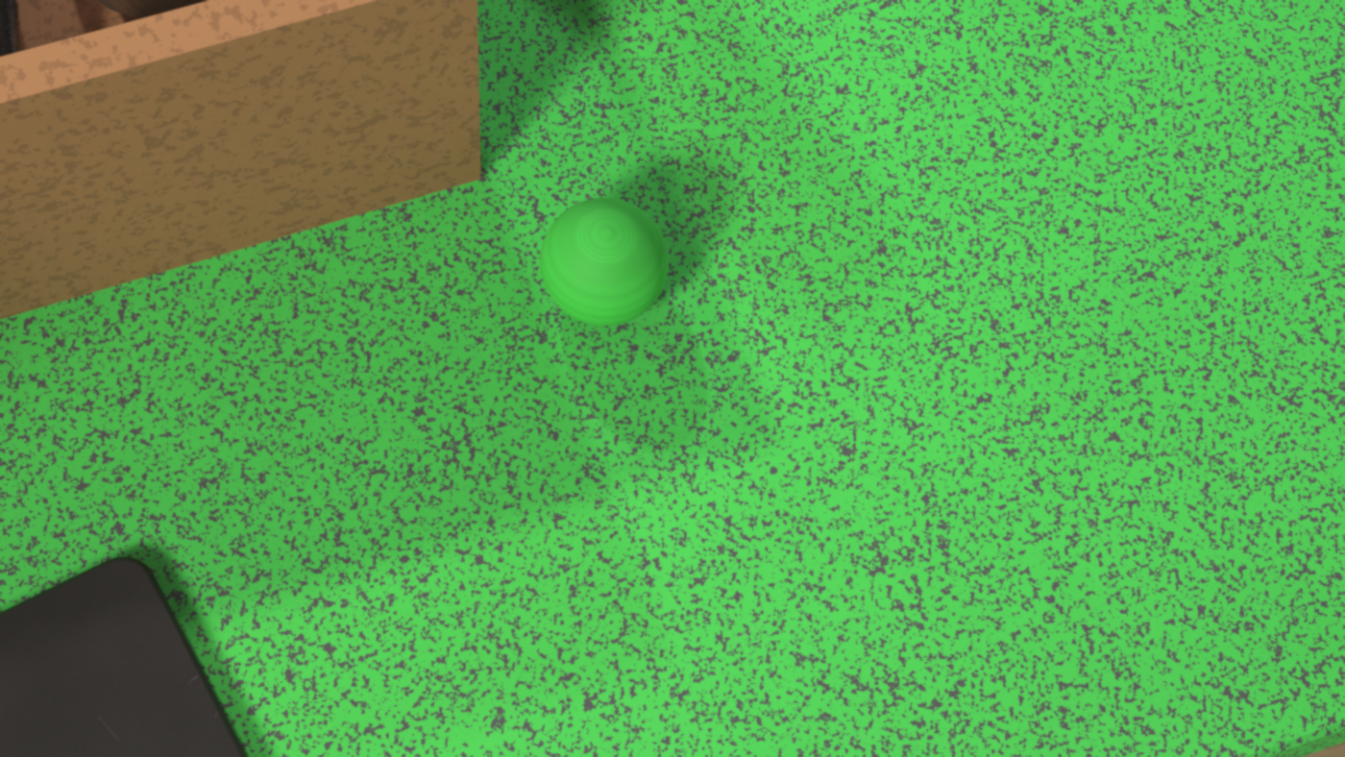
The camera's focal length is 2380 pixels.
Between the ball at [603, 261] and point [1300, 602], what's the distance? In inches, please.
Estimated: 9.3in.

How far does point [183, 688] sit from point [36, 598]? In inches, please.
The distance is about 2.0in.

Is it more than 22in from the camera to point [36, 598]?
yes

Determine whether the ball at [603, 261] is positioned at a distance of less than 50in from the camera.
yes

At what distance from the camera does point [183, 249] appear? In inches, please.
The camera is 29.1in from point [183, 249].

How far from the camera would you say point [347, 45] is? In inches, please.
About 26.3in.

